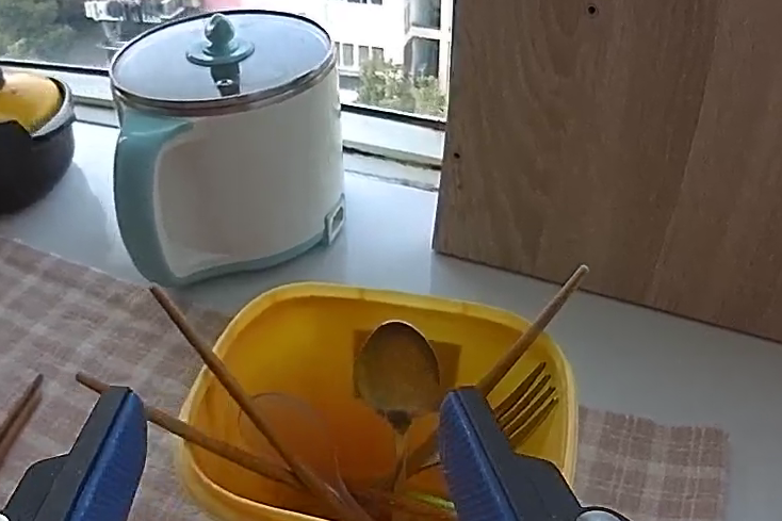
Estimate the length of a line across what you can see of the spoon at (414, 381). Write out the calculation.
Physical span ≈ 3.2 cm
Endpoints: (370, 406), (439, 368)
Span in the image = √((439 − 370)² + (406 − 368)²) = 79 px
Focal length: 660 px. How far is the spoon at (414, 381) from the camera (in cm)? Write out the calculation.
Depth = focal length × physical span / span in the image = 660 × 3.2 / 79 = 26.7 cm
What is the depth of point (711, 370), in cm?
38.8
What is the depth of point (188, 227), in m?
0.451
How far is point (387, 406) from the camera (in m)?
0.257
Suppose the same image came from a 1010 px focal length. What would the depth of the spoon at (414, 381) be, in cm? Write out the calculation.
Depth = focal length × physical span / span in the image = 1010 × 3.2 / 79 = 40.9 cm
